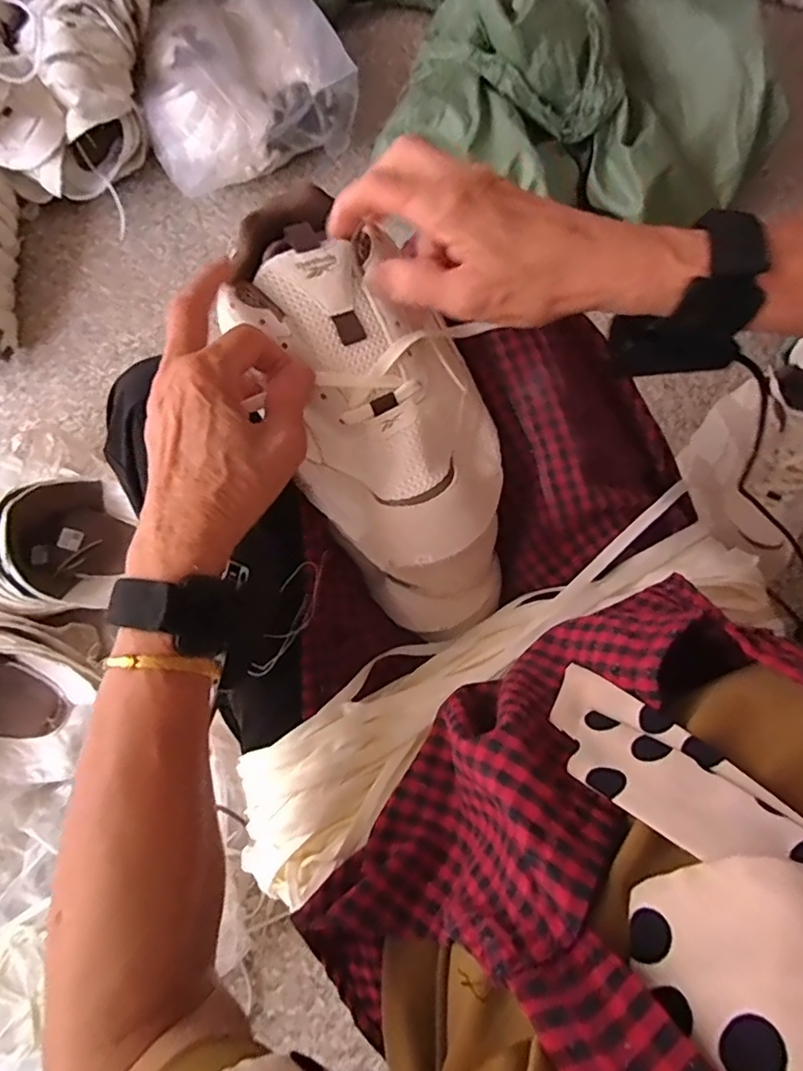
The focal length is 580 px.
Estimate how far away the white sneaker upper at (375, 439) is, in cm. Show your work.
Edges: (269, 202), (481, 619)
Real span ~ 29.2 cm
Apparent span = sqrt((481 - 269)**2 + (619 - 202)**2) = 468 px
Depth = focal length * real span / apparent span = 580 * 29.2 / 468 = 36.2 cm
